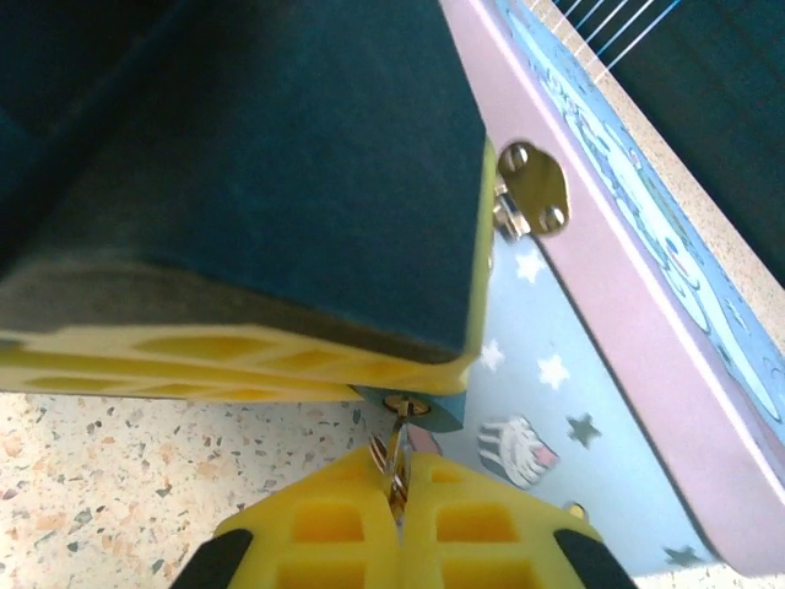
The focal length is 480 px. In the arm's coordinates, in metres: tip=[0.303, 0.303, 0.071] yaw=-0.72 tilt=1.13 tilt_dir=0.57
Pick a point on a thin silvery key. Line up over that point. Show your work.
Thin silvery key: at (398, 460)
Where the gripper would land: (295, 522)
Error right in the picture ≈ -0.006 m (measured parallel to the ground, though from here the point appears right of the landing spot)
Error up in the picture ≈ 0.000 m
Picture right, in the arm's axes = (cos(yaw), sin(yaw)) = (cos(-0.72), sin(-0.72)) = (0.752, -0.659)
Picture up, in the arm's axes = (-sin(yaw), cos(yaw)) = (0.659, 0.752)
Move = error right × picture right + error up × picture up = -0.006 × (0.752, -0.659) + 0.000 × (0.659, 0.752) = (-0.005, 0.004) m
New position = tip + move = (0.303, 0.303) + (-0.005, 0.004) = (0.298, 0.307) m
Length of the move = √((-0.005)² + 0.004²) = 0.006 m
Lined up to begin with (within 0.02 m)? 0.006 < 0.02, so yes
